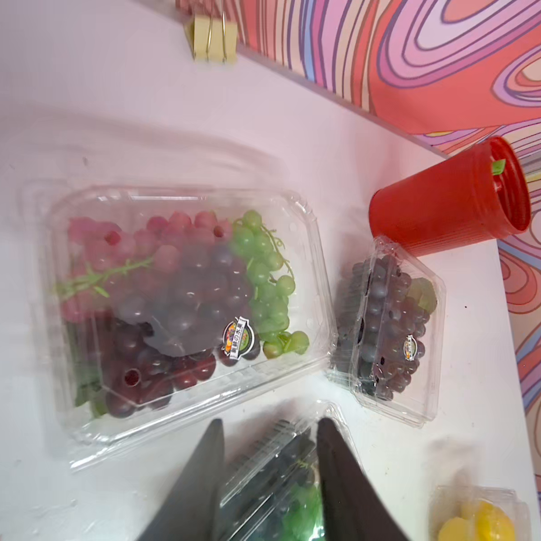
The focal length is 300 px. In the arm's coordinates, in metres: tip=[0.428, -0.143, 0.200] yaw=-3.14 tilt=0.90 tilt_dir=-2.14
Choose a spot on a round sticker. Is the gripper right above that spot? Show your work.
Round sticker: at (237, 339)
Going straight down, the gripper lands at: (160, 390)
Error right in the image ≈ 0.054 m
Error up in the image ≈ 0.031 m
Image right, in the arm's axes = (cos(yaw), sin(yaw)) = (cos(-3.14), sin(-3.14)) = (-1.000, -0.002)
Image up, in the arm's axes = (-sin(yaw), cos(yaw)) = (0.002, -1.000)
Move = error right × image right + error up × image up = 0.054 × (-1.000, -0.002) + 0.031 × (0.002, -1.000) = (-0.054, -0.031) m
Goal = tip + move = (0.428, -0.143) + (-0.054, -0.031) = (0.374, -0.174) m
Length of the move = √((-0.054)² + (-0.031)²) = 0.062 m
Lined up (within 0.02 m)? 0.062 ≥ 0.02, so no
